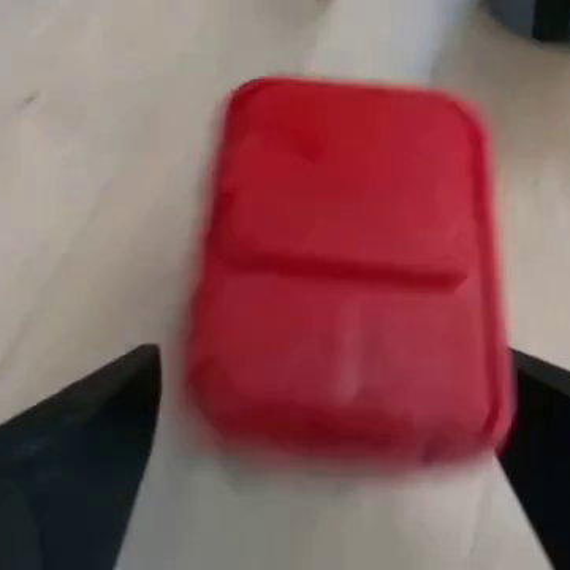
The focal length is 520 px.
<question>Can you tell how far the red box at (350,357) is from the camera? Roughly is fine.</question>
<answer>approx. 70 mm</answer>
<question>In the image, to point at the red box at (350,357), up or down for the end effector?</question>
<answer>up</answer>
